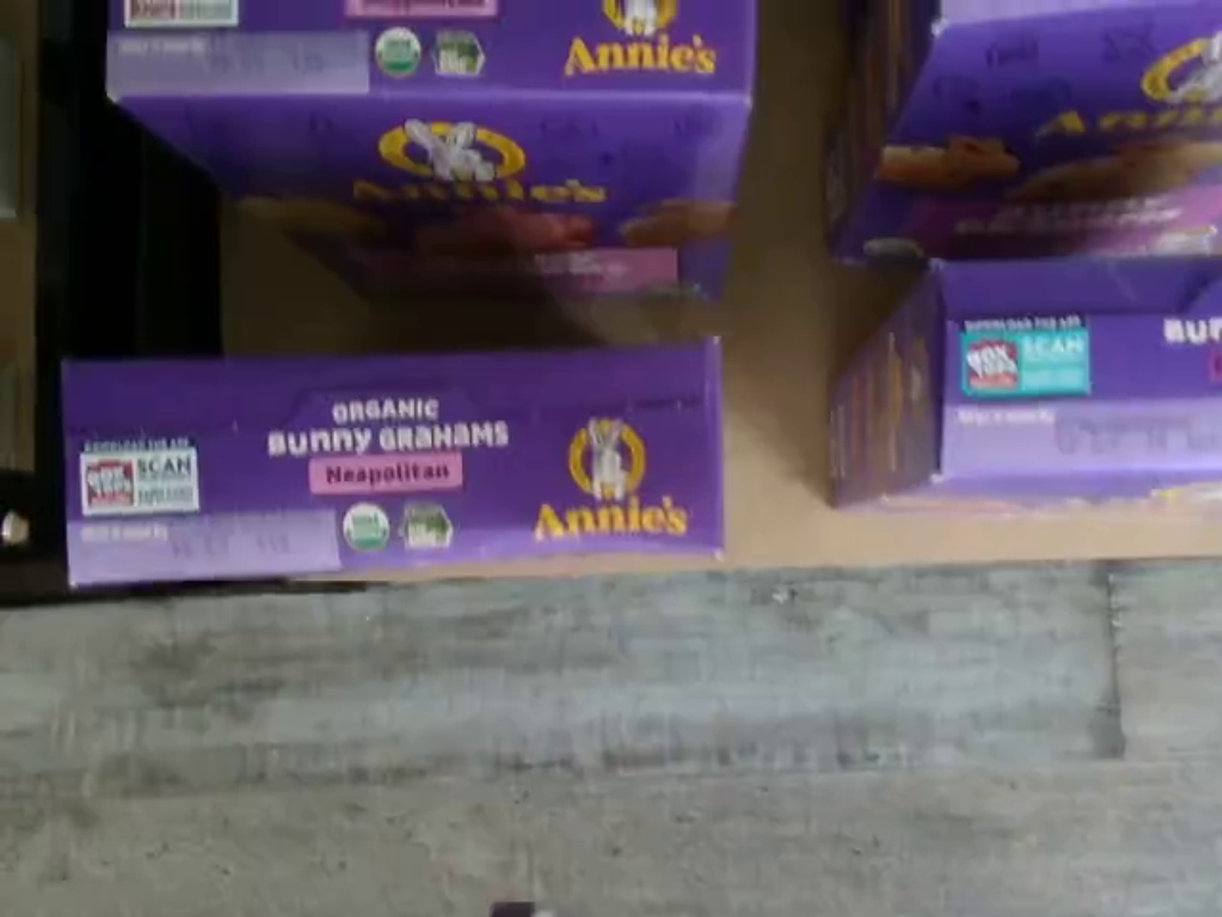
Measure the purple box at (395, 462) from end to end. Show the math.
Physical size ≈ 13.5 cm
Edge pixels: (67, 475), (720, 451)
Size in pixels = √((720 − 67)² + (475 − 451)²) = 653 px
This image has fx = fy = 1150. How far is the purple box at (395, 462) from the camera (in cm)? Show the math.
Depth = focal length × physical size ÷ size in pixels = 1150 × 13.5 ÷ 653 = 23.8 cm
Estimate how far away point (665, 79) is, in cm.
24.0
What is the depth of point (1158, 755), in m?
0.48
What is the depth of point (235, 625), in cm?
51.6
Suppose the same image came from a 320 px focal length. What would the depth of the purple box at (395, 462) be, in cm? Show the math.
Depth = focal length × physical size ÷ size in pixels = 320 × 13.5 ÷ 653 = 6.6 cm
